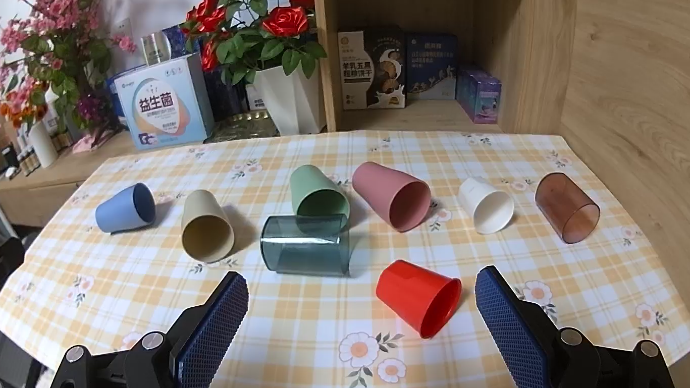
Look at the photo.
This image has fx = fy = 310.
If the wrist turned the camera toward the white cup at (x=486, y=205), would it be turning left or right? right
If the beige cup at (x=207, y=226) had been mistakenly moved to exactly where the white cup at (x=486, y=205) is, which way would it need to go back in the image, left or right? left
Starting at the red cup at (x=419, y=296) in the picture, which horizontal direction leads away from the beige cup at (x=207, y=226), left or right? right
If the image were mirrored left-to-right, which side would the red cup at (x=419, y=296) be on relative to the blue cup at (x=125, y=208), left or right? left
Is it wrong to say the blue cup at (x=125, y=208) isn't to the left of the pink cup at (x=392, y=196)? yes
